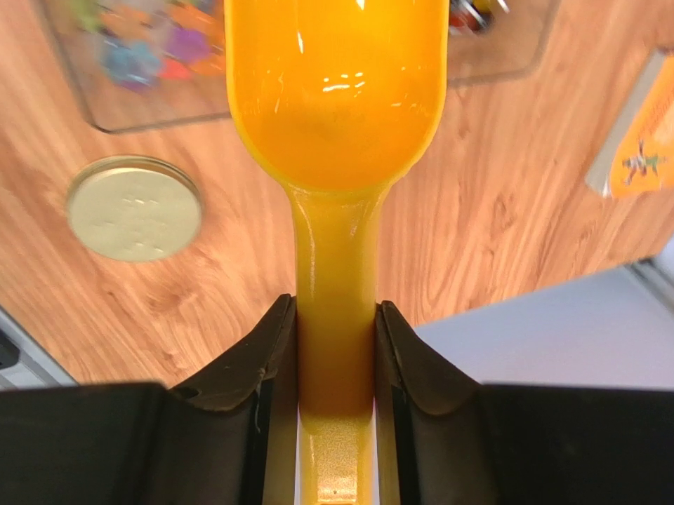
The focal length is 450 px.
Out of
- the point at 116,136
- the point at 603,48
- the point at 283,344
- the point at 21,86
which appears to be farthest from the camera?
the point at 603,48

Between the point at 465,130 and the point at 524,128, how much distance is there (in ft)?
0.185

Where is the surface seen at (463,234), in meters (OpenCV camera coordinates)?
(0.124, -0.018, 0.444)

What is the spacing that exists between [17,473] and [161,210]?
0.296m

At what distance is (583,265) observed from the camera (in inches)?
22.08

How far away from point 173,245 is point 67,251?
73mm

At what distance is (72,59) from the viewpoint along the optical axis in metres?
0.237

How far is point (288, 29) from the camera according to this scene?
98mm

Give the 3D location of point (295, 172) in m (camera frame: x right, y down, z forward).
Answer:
(-0.009, -0.018, 0.105)

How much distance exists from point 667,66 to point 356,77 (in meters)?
0.371

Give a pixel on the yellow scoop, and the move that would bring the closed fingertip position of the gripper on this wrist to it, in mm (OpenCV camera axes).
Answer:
(335, 95), offset (-1, -52, -48)

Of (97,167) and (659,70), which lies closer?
(97,167)

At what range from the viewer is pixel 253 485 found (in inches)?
2.60

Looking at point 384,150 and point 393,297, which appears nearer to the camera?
point 384,150

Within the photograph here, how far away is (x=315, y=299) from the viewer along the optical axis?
11.4 centimetres

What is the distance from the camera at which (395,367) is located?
0.086 meters

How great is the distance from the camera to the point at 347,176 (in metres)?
0.105

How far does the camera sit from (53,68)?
9.36 inches
